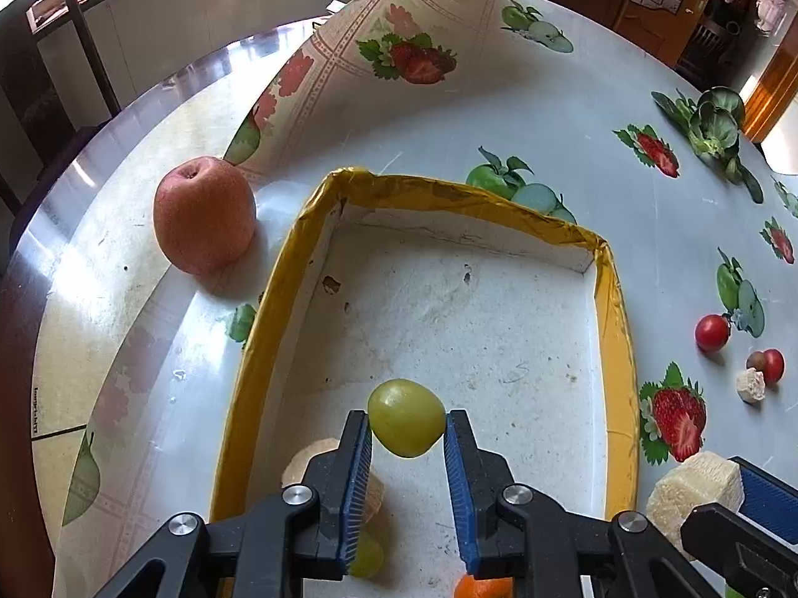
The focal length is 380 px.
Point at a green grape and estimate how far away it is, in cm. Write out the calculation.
Location: (405, 410)
Opposite edges: (376, 387), (433, 444)
Size in pixels = √((433 - 376)² + (444 - 387)²) = 81 px
Actual size ≈ 2.5 cm
Depth = focal length · actual size / size in pixels = 380 · 2.5 / 81 = 11.7 cm
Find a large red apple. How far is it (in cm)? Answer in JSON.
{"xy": [205, 208], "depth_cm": 18.9}
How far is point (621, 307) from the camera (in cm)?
20.2
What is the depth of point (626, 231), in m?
0.272
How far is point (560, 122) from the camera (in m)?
0.292
